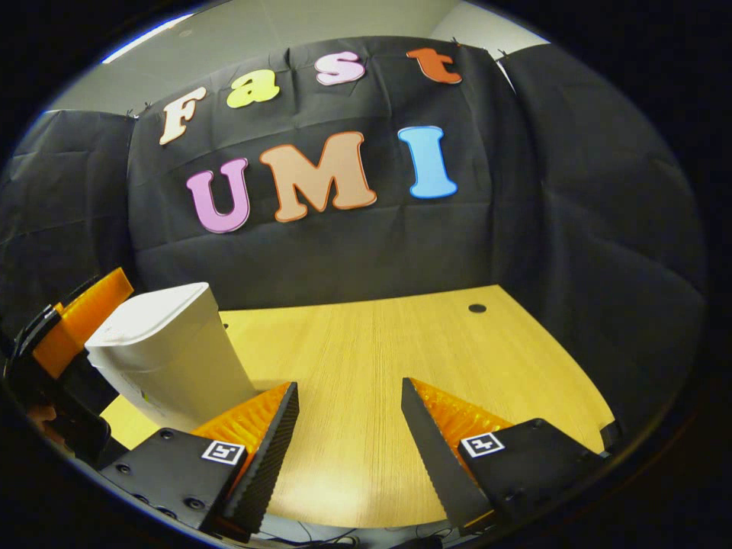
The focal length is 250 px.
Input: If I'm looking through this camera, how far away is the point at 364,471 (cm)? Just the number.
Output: 30.4
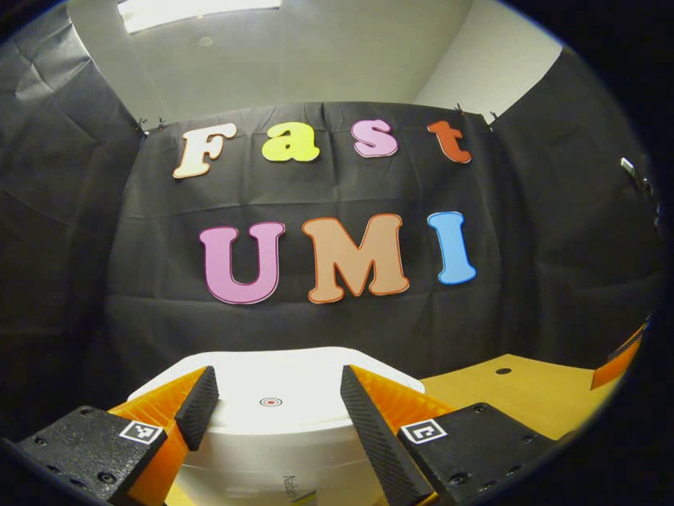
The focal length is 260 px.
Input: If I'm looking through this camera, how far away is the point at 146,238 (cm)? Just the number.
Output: 70.7
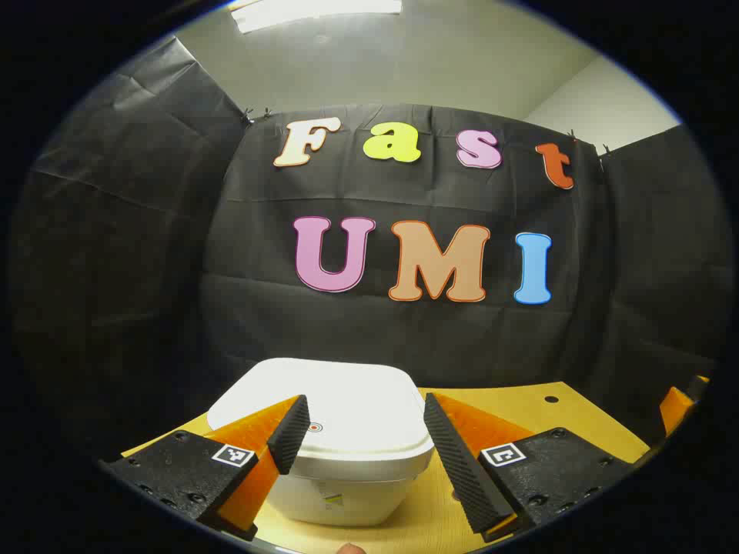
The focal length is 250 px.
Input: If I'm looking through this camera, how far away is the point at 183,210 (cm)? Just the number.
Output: 66.5
